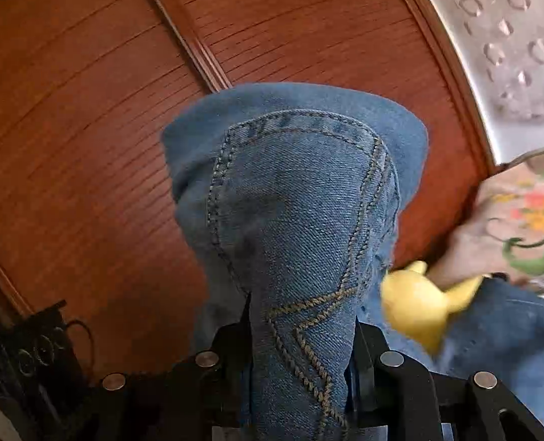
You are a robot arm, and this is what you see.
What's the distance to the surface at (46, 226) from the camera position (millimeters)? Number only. 512
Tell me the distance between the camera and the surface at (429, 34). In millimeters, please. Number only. 787
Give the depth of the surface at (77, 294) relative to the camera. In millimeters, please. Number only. 547
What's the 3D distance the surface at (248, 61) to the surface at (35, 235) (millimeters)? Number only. 555
